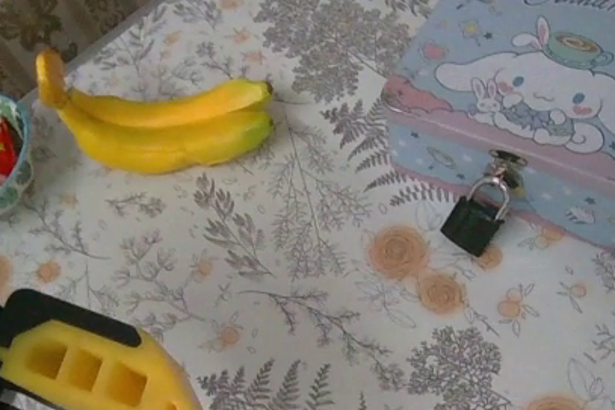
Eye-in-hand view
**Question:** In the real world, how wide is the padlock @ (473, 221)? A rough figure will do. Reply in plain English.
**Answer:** Something like 3 cm.

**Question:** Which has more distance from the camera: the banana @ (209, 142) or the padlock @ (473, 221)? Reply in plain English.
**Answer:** Looks like the banana.

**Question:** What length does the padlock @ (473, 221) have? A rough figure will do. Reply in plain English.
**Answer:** I'd guess 5 cm.

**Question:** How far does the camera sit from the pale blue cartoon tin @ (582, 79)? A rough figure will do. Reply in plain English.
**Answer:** Looks like 34 cm.

